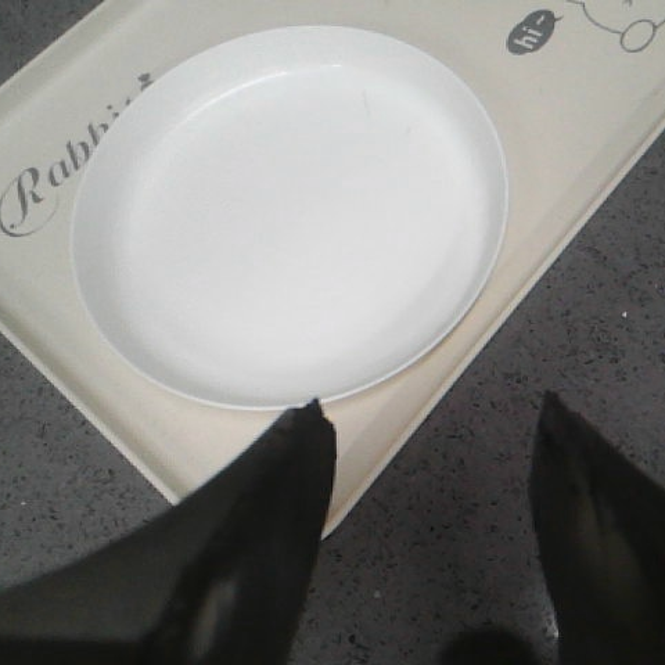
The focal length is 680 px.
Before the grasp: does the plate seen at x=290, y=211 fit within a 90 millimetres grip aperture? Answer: nope
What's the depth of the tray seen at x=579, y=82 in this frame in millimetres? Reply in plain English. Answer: It's 320 millimetres away.
